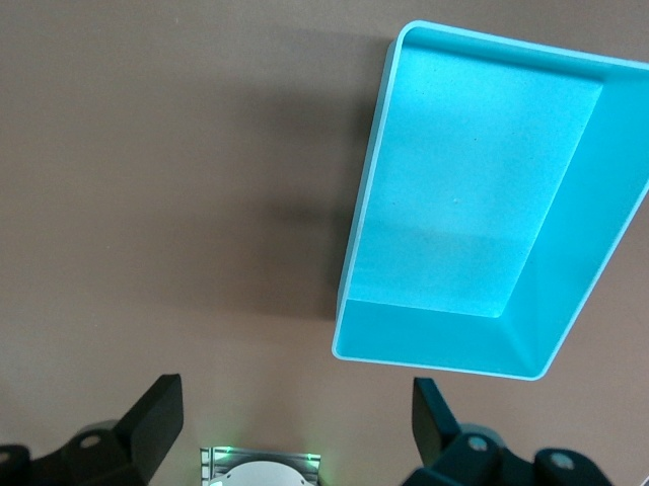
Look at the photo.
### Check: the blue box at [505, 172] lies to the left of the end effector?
No.

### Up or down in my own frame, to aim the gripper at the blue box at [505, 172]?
Up.

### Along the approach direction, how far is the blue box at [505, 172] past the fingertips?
27.5 centimeters.

